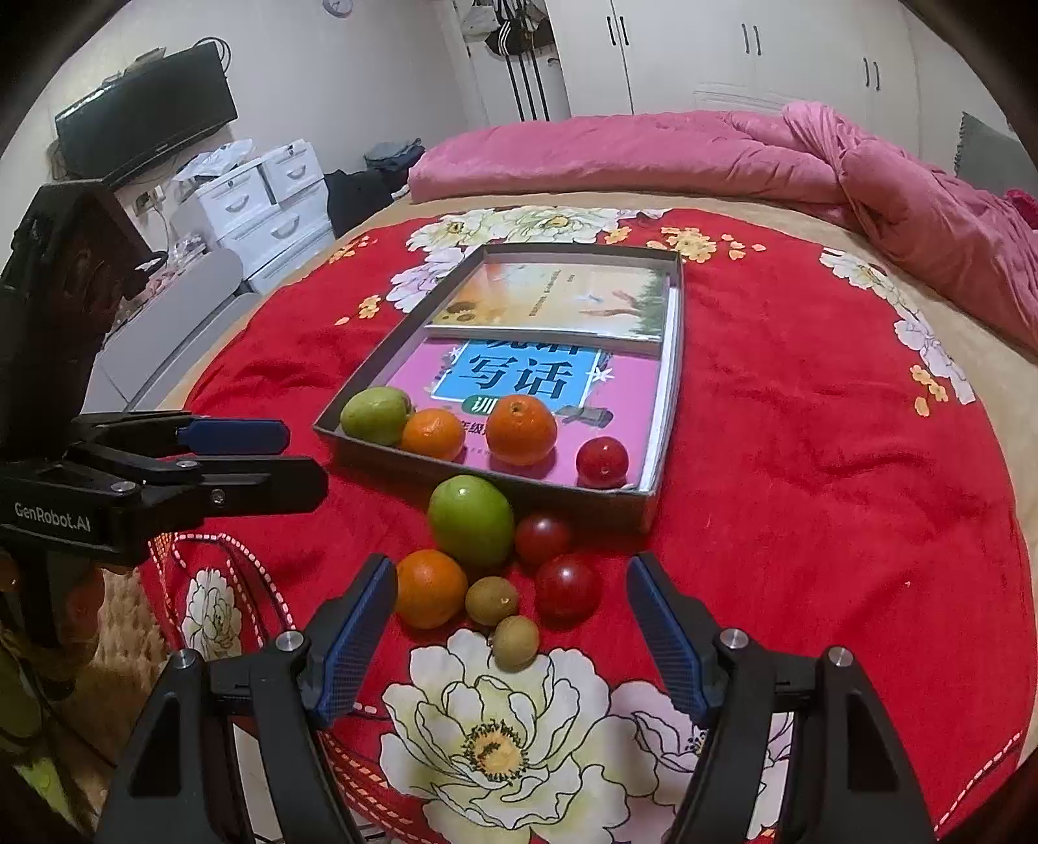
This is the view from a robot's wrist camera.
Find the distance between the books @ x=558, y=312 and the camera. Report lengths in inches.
Roughly 12.9 inches from the viewpoint.
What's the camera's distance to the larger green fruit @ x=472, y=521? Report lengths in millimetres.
The camera is 191 millimetres from the larger green fruit @ x=472, y=521.
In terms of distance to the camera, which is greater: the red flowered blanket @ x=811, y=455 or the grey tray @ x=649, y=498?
It's the red flowered blanket.
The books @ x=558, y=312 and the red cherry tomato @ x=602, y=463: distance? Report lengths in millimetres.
I'd say 178 millimetres.
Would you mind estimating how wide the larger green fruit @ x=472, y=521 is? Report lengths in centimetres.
My estimate is 4.4 centimetres.
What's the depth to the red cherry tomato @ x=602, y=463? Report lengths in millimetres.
Somewhere near 203 millimetres.
